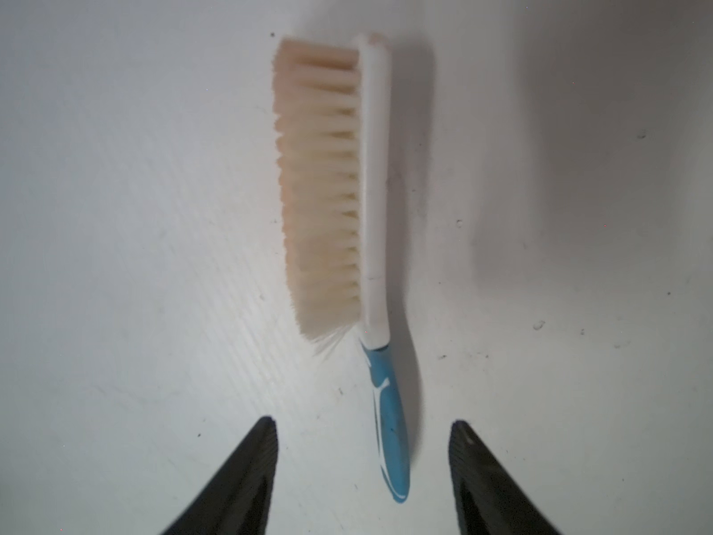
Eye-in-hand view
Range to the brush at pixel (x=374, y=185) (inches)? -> Roughly 3.6 in.
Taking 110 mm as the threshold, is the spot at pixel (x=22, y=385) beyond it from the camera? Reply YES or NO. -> YES
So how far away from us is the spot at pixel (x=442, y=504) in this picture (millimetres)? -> That's 181 mm.
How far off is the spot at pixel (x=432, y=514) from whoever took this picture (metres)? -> Roughly 0.183 m.
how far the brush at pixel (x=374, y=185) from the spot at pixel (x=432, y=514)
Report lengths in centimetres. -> 19.2 cm or so.
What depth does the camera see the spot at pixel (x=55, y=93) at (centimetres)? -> 10.3 cm from the camera.
